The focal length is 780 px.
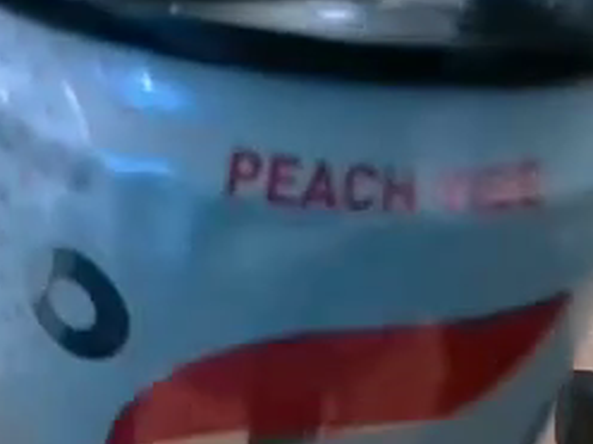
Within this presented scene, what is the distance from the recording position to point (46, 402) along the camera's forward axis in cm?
6.1

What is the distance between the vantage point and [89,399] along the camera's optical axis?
0.196 ft

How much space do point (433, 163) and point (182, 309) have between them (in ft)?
0.06

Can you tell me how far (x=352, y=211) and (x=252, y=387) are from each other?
0.02m

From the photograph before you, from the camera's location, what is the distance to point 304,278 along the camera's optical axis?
5.3 cm

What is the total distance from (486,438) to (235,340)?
0.02m

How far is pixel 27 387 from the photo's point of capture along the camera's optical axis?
0.06 m

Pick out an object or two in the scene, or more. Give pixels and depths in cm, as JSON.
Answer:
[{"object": "silver-white can", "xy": [288, 301], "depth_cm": 5.4}]

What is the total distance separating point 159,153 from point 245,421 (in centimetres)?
2.2

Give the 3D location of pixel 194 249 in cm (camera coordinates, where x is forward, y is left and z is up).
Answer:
(5.2, 0.7, -0.2)

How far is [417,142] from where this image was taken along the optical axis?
0.05 meters

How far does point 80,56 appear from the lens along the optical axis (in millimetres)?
50

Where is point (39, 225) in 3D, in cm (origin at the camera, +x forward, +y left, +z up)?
(5.4, 1.9, 0.0)

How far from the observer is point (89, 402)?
6.0 cm

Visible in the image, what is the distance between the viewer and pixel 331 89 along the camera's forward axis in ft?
0.16
